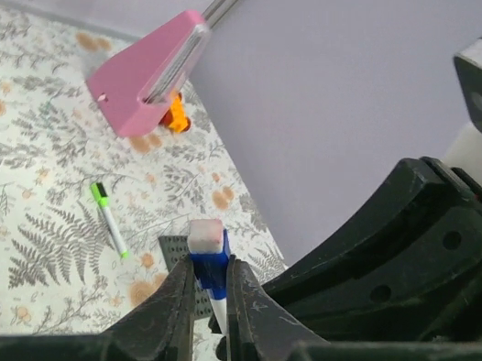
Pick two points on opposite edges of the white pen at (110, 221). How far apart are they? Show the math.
Physical size ≈ 10.7 cm
Endpoints: (94, 183), (126, 257)
Size in pixels = √((126 − 94)² + (257 − 183)²) = 81 px
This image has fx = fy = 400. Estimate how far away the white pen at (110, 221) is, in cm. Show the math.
Depth = focal length × physical size ÷ size in pixels = 400 × 10.7 ÷ 81 = 52.8 cm
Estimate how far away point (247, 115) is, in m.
0.855
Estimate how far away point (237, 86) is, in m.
0.856
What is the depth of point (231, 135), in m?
0.885
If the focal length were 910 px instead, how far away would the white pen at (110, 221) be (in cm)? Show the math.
Depth = focal length × physical size ÷ size in pixels = 910 × 10.7 ÷ 81 = 120.2 cm
